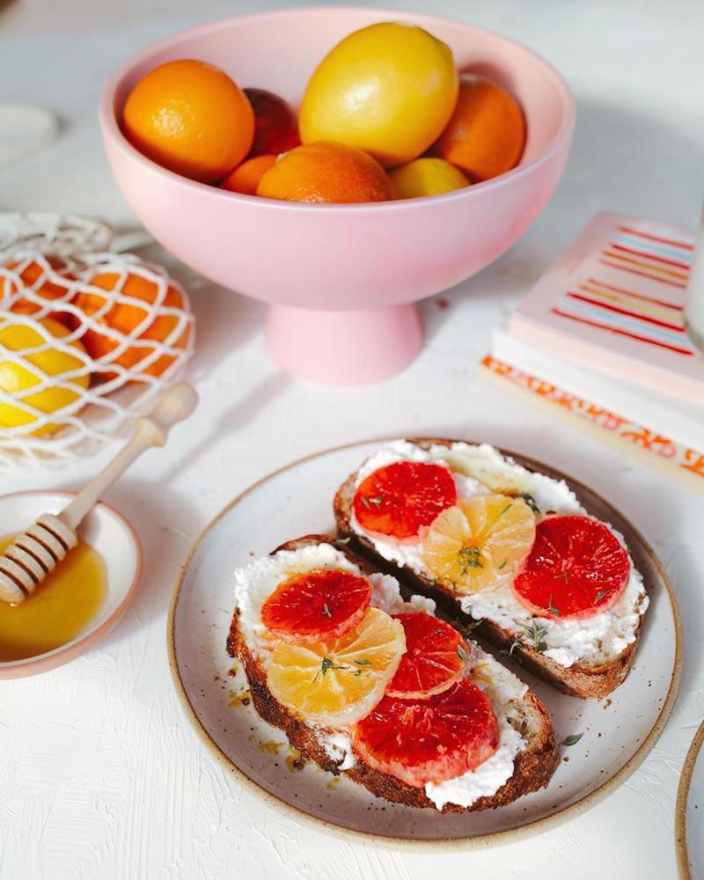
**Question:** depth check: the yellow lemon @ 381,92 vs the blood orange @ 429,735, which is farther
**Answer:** yellow lemon

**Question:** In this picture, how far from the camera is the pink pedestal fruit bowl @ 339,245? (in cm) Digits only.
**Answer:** 64

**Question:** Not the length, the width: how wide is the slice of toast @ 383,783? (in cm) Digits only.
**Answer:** 8

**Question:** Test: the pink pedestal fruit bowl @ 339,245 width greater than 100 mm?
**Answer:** yes

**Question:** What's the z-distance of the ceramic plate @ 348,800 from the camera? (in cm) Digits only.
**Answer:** 55

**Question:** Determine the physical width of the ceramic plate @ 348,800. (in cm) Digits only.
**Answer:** 22

